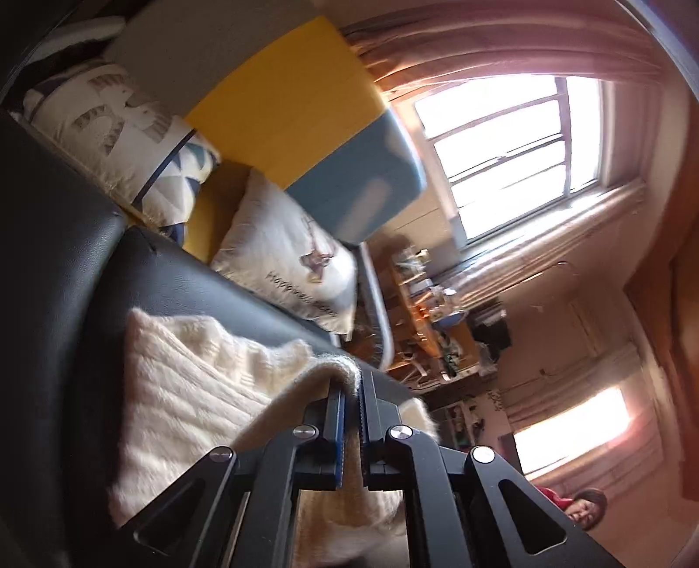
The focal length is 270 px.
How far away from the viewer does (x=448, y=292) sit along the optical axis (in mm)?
1389

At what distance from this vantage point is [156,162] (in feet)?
1.03

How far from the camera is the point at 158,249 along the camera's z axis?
0.20m

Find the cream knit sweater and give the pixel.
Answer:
(183, 393)

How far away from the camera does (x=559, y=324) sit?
2.12 m

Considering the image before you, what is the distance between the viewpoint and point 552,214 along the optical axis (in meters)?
1.24

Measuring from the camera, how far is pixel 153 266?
0.644ft

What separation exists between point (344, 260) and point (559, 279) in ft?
7.32

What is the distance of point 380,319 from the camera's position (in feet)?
2.53

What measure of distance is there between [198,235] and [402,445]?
1.805 ft

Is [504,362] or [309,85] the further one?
[504,362]

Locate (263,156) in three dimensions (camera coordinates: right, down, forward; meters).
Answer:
(-0.210, -0.374, 0.571)

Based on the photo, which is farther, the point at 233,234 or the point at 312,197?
the point at 312,197

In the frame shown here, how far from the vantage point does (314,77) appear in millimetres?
454

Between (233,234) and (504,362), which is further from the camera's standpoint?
(504,362)

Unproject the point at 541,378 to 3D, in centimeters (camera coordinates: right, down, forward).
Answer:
(190.7, 70.8, 207.9)

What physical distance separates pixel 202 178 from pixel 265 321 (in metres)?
0.37

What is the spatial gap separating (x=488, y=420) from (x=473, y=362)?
0.83 m
